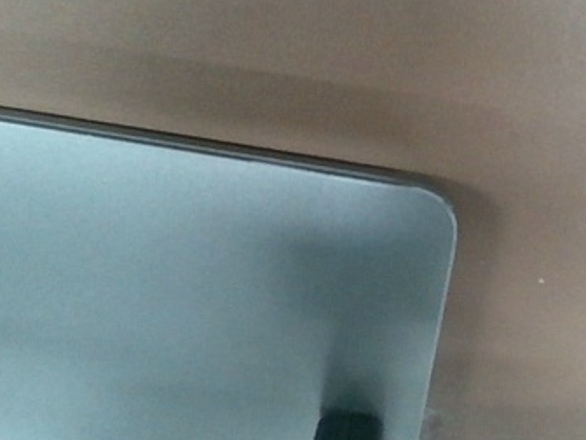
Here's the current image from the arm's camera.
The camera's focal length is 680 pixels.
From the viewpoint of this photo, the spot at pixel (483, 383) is 158mm away.
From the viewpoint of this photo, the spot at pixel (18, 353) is 172mm away.
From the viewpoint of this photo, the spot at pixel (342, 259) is 145mm away.
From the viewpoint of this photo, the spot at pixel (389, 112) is 140mm away.
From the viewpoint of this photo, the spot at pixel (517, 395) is 158mm away.
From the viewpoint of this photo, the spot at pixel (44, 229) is 158mm away.
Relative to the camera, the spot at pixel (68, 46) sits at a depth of 150mm.
